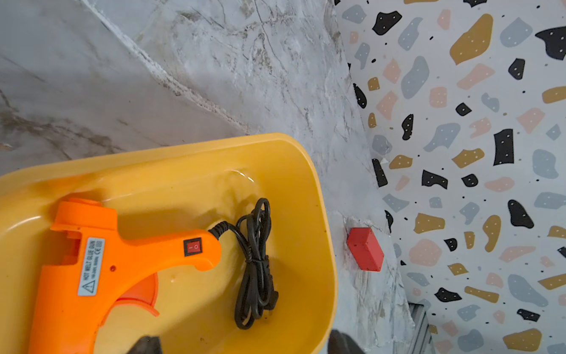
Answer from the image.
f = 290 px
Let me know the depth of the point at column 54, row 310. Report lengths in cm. 12.5
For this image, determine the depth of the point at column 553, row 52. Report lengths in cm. 42.4
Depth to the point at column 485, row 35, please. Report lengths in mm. 447
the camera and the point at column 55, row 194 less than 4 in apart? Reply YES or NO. NO
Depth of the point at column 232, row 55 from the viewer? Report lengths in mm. 277
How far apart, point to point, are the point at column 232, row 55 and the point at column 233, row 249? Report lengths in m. 0.173
